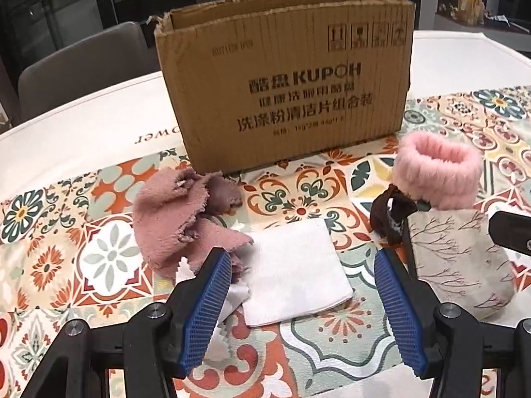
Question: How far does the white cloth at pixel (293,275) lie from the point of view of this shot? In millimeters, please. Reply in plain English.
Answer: From the lens, the white cloth at pixel (293,275) is about 211 millimeters away.

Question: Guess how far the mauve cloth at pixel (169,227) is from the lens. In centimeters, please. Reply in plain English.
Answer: Seen from the camera, the mauve cloth at pixel (169,227) lies at a depth of 20.7 centimeters.

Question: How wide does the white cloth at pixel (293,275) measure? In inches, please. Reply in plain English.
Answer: The estimated width of the white cloth at pixel (293,275) is 2.9 inches.

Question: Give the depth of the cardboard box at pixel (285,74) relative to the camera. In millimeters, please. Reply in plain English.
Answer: The distance from the camera to the cardboard box at pixel (285,74) is 239 millimeters.

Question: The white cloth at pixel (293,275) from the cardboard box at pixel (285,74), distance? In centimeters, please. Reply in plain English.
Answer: The distance from the white cloth at pixel (293,275) to the cardboard box at pixel (285,74) is 16.1 centimeters.

